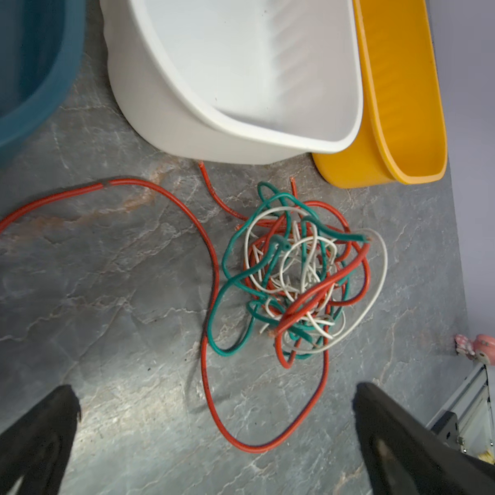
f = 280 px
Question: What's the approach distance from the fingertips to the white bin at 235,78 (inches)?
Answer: 7.0 in

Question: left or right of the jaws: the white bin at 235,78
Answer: Right

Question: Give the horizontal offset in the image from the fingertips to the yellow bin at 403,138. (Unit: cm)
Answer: Right: 22.3 cm

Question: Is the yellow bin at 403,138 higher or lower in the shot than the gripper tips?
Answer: Higher

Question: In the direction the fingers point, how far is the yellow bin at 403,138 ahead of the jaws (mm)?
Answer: 266 mm

